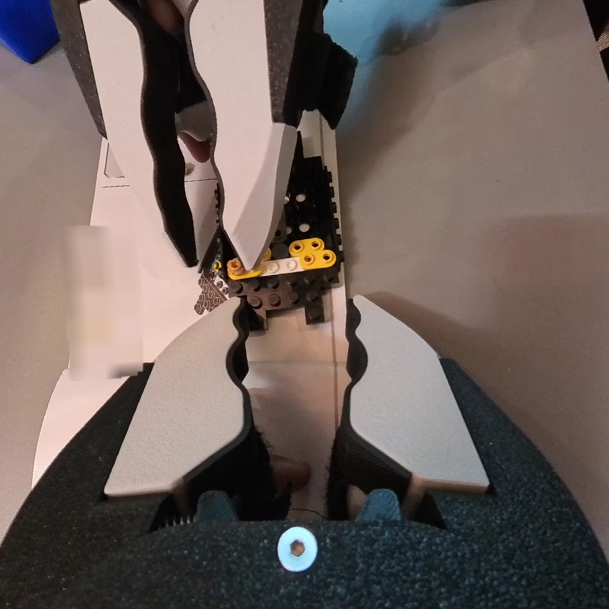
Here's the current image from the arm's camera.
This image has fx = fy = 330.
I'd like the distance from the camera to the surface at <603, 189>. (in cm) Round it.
Approximately 16 cm
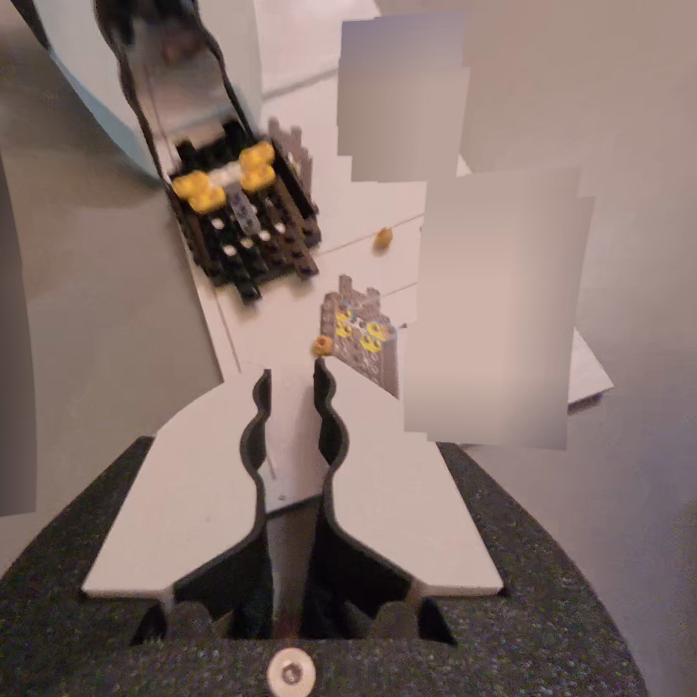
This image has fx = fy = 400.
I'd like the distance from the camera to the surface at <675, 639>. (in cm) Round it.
Approximately 12 cm
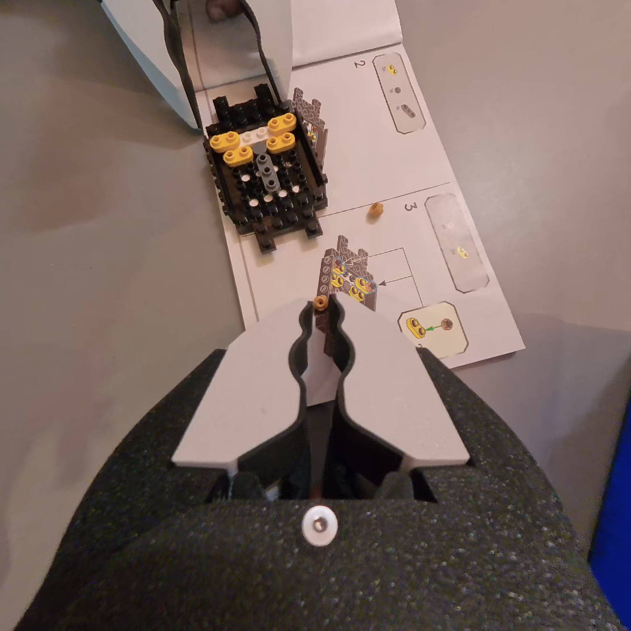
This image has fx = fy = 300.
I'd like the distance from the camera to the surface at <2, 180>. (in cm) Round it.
Approximately 18 cm
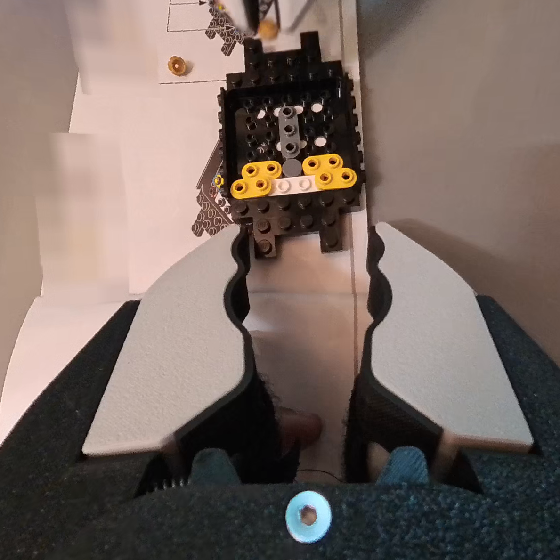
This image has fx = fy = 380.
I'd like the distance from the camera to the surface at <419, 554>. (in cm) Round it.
Approximately 5 cm
